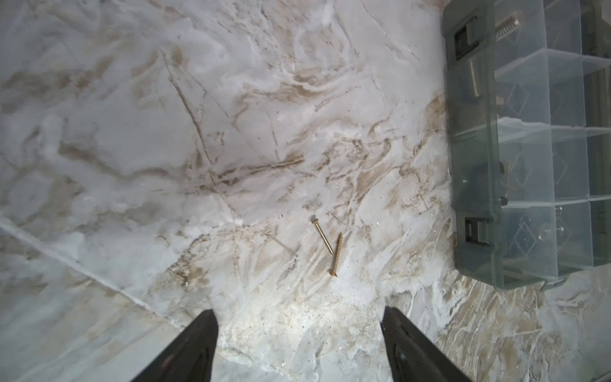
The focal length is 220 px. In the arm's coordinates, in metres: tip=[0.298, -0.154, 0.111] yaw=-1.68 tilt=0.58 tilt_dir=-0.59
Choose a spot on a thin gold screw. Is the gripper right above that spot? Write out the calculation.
Thin gold screw: at (315, 222)
Spot straight below the gripper: (267, 266)
Offset right in the picture ≈ 0.044 m
Offset up in the picture ≈ 0.036 m
Picture right, in the arm's axes = (cos(yaw), sin(yaw)) = (cos(-1.68), sin(-1.68)) = (-0.109, -0.994)
Picture up, in the arm's axes = (-sin(yaw), cos(yaw)) = (0.994, -0.109)
Move = offset right * picture right + offset up * picture up = 0.044 * (-0.109, -0.994) + 0.036 * (0.994, -0.109) = (0.031, -0.048) m
Goal = tip + move = (0.298, -0.154) + (0.031, -0.048) = (0.329, -0.202) m
Distance to move = sqrt(0.031^2 + (-0.048)^2) = 0.057 m
Lined up (within 0.02 m)? 0.057 >= 0.02, so no
